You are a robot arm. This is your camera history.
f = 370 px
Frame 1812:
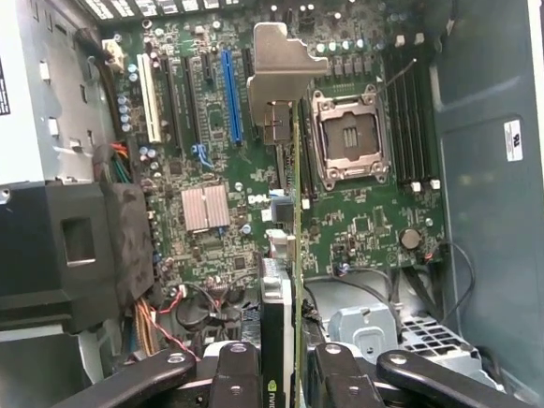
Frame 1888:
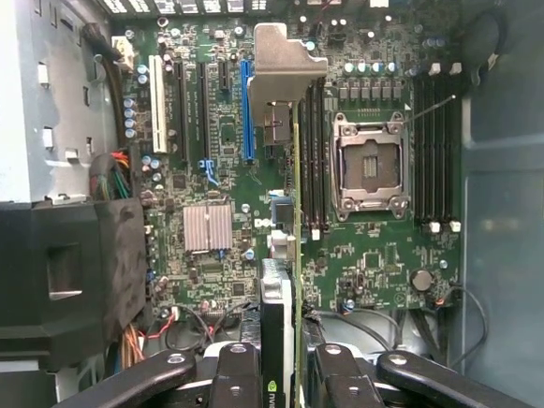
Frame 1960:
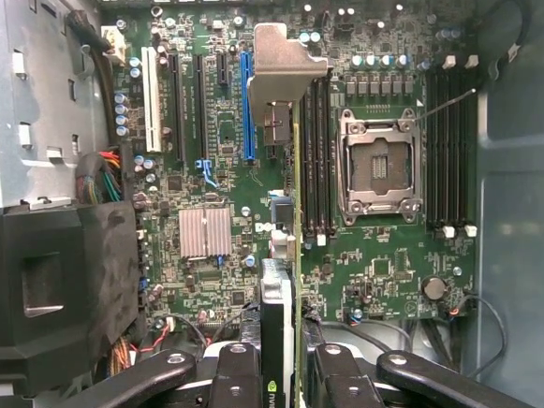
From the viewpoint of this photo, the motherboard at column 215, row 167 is 12.8 inches away.
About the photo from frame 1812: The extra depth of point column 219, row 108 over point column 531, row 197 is 4.2 inches.
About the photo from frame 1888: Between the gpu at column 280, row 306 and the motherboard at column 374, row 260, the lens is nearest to the gpu.
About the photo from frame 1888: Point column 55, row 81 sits 9.2 inches from the camera.
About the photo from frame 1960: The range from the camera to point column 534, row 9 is 10.8 inches.
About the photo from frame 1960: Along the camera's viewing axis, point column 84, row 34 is 9.9 inches out.
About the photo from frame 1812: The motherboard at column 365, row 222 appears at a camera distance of 15.4 inches.
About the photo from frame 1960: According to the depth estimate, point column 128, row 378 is 3.4 inches from the camera.
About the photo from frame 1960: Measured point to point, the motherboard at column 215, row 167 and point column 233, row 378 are 9.9 inches apart.
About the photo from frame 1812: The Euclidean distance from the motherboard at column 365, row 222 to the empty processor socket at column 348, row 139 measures 3.5 inches.
